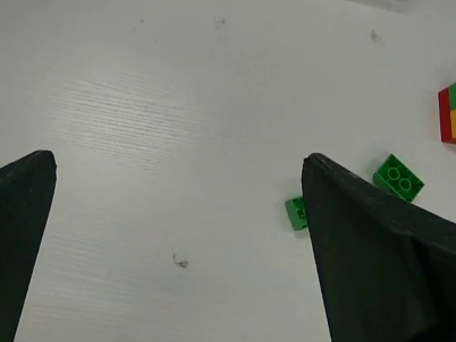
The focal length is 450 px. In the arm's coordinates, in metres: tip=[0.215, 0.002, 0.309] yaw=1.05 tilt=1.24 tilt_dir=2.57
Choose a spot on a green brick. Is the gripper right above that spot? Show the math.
Green brick: at (295, 212)
Going straight down, the gripper lands at: (141, 235)
Offset right in the picture ≈ 0.153 m
Offset up in the picture ≈ 0.023 m
Picture right, in the arm's axes = (cos(yaw), sin(yaw)) = (cos(1.05), sin(1.05)) = (0.498, 0.867)
Picture up, in the arm's axes = (-sin(yaw), cos(yaw)) = (-0.867, 0.498)
Move = offset right · picture right + offset up · picture up = 0.153 · (0.498, 0.867) + 0.023 · (-0.867, 0.498) = (0.056, 0.144) m
Target = tip + move = (0.215, 0.002) + (0.056, 0.144) = (0.271, 0.146) m
Distance to move = √(0.056² + 0.144²) = 0.155 m
Lined up (within 0.02 m)? 0.155 ≥ 0.02, so no
